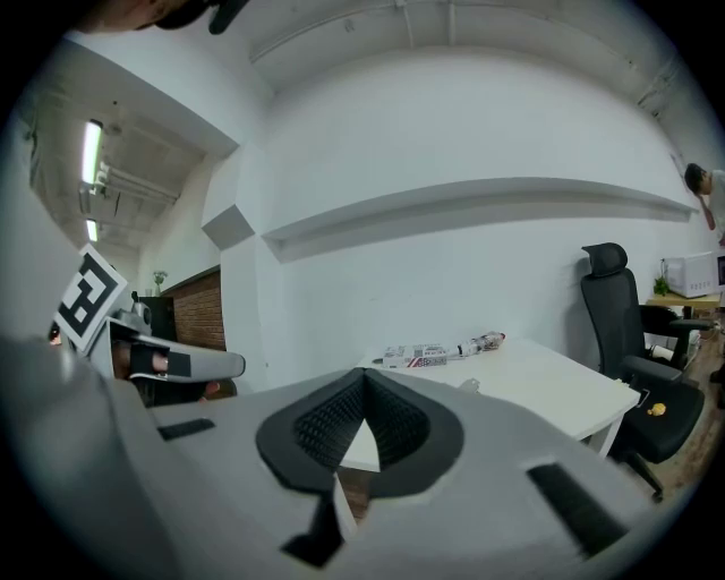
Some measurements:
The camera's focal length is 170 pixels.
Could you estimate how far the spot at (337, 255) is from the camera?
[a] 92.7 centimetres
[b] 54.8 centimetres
a
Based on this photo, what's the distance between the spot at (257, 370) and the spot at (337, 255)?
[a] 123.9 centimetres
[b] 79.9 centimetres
b
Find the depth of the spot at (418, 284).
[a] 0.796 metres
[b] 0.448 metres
a
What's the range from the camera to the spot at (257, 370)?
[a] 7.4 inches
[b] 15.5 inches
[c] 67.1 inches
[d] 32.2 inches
d
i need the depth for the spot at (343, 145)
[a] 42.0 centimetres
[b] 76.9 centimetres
b
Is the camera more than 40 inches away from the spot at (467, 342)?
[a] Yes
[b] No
b
